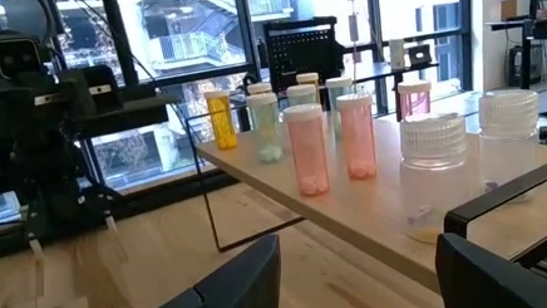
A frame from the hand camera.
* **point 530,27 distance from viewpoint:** 3.0 metres.
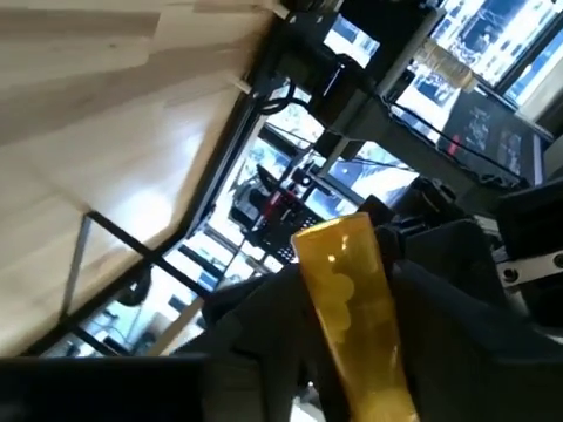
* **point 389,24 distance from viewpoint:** 0.8 metres.
